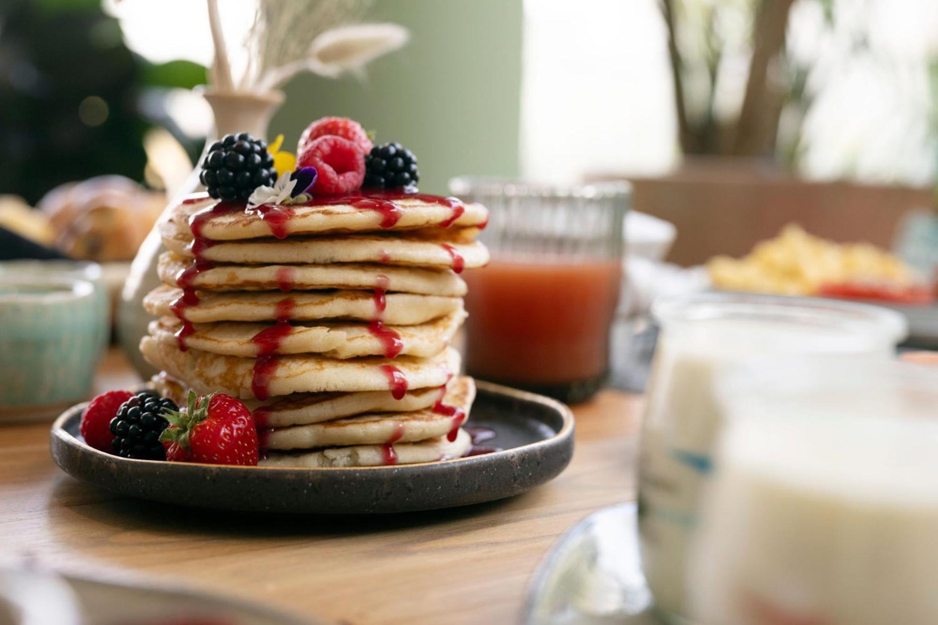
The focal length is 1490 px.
From where the camera is, is the glass of milk located at x=698, y=411 the more distant one compared to the white vase located at x=153, y=247?
=> Nope
What's the distance between the white vase located at x=153, y=247 and the glass of orange juice located at x=546, y=284?
=> ~178 mm
How far from the camera would you say the glass of orange juice located at x=546, y=284 is?
=> Roughly 684 mm.
Estimate how far from the lens the pancake located at x=315, y=221 is.
=> Its depth is about 495 mm.
